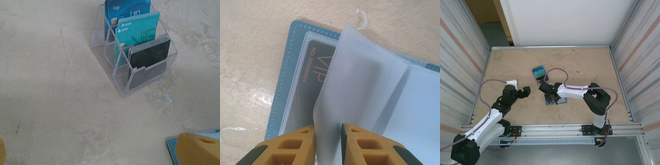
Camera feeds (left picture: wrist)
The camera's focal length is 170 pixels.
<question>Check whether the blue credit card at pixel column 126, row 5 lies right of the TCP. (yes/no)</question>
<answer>Yes.</answer>
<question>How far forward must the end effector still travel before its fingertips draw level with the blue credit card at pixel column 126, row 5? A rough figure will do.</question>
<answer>About 0.20 m, forward only.</answer>
